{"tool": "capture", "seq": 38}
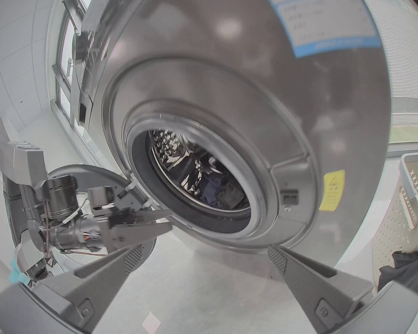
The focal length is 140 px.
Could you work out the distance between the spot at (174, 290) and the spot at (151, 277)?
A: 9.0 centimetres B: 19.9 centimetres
B
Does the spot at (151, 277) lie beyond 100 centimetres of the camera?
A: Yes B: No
B
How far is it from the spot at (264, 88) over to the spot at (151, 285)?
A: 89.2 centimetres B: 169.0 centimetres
A
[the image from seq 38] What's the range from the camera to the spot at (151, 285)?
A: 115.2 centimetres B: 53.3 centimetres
B
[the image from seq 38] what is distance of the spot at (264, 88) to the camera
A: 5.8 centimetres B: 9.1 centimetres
B
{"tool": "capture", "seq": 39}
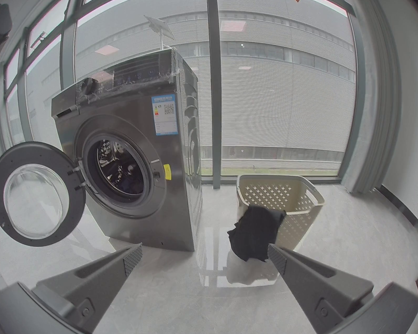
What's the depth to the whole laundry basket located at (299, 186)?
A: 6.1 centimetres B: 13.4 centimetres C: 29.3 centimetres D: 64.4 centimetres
D
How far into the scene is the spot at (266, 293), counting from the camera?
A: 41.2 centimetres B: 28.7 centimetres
A
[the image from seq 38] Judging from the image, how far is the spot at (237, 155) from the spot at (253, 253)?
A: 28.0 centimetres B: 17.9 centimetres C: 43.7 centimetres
A
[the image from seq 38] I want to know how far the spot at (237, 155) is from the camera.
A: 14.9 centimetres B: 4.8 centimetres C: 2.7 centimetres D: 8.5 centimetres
A
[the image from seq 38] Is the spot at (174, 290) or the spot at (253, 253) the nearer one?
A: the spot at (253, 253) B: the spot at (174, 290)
A
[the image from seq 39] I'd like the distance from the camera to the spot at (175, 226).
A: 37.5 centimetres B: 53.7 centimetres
B
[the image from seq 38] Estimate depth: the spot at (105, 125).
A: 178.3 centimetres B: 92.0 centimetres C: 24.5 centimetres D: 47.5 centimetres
C
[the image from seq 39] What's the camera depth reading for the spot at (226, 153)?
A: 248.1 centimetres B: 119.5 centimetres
B
